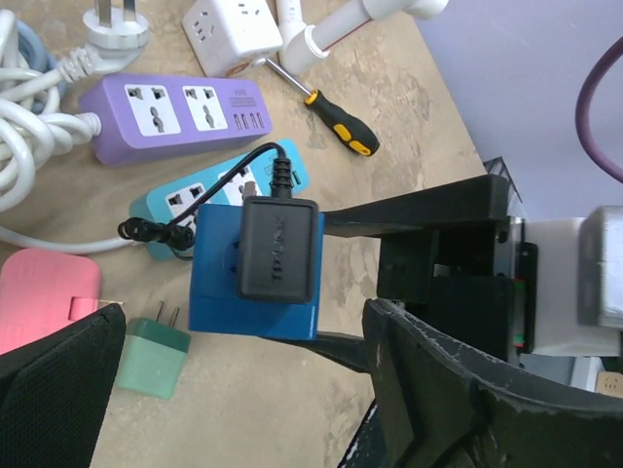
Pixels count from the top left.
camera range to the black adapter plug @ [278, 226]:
14 centimetres
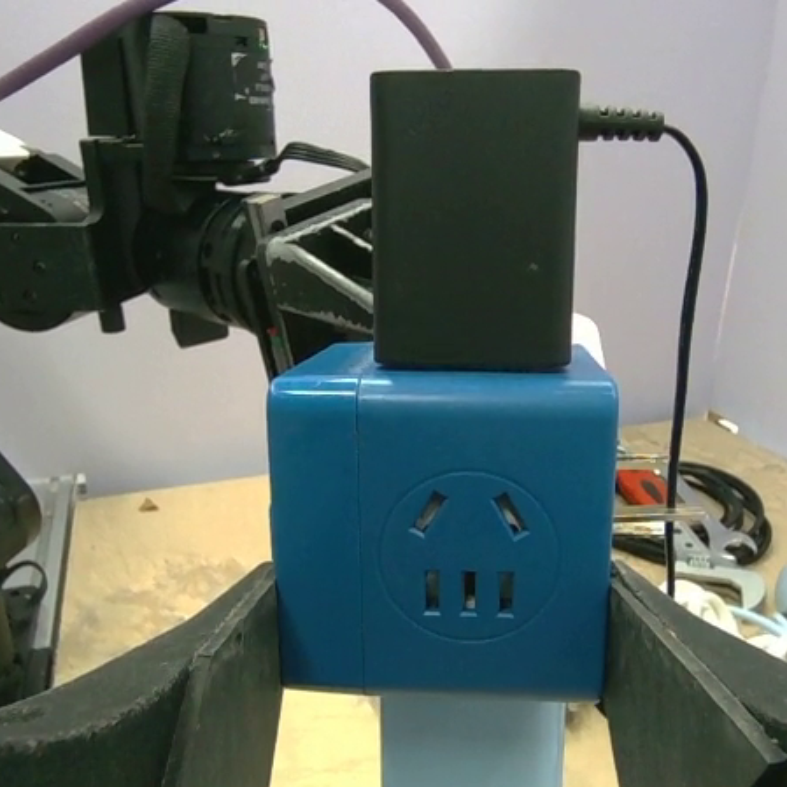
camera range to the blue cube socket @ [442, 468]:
11 centimetres
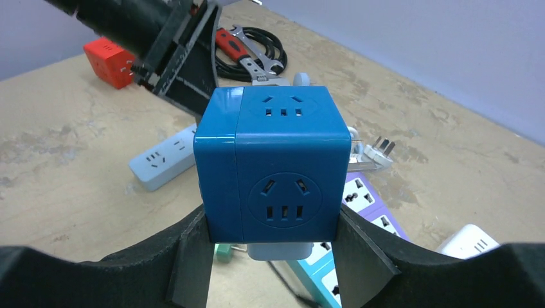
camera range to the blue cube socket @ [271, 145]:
10 centimetres
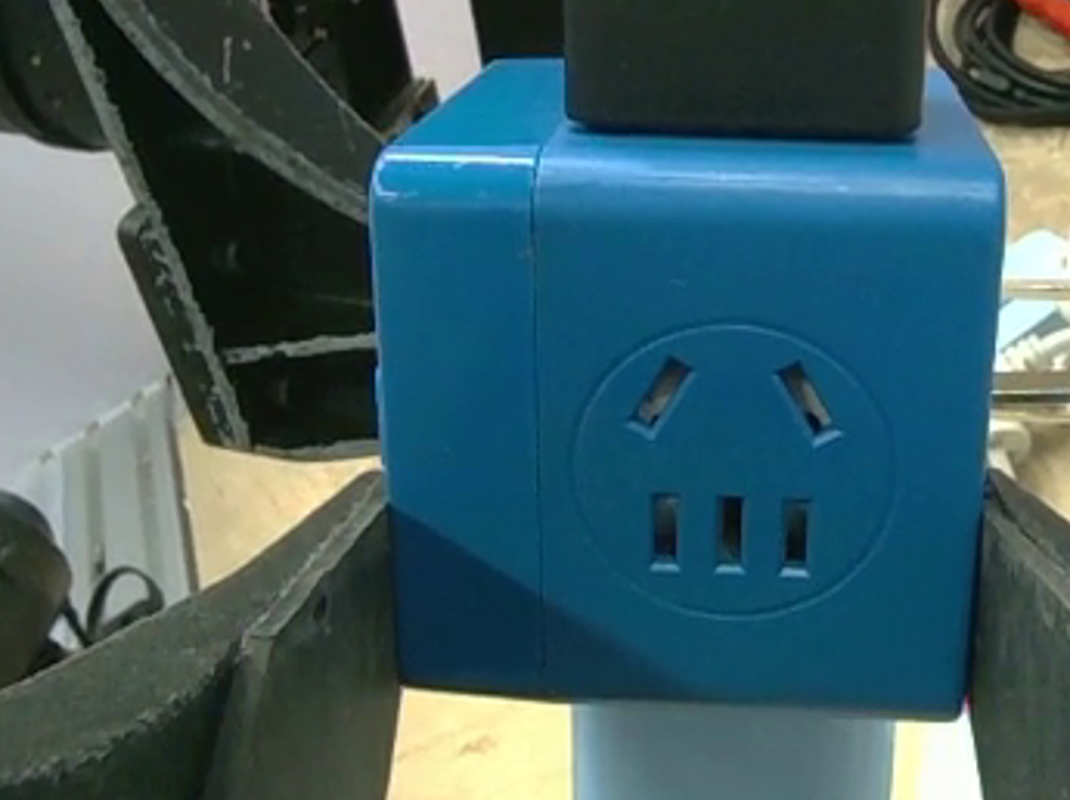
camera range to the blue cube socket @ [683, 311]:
12 centimetres
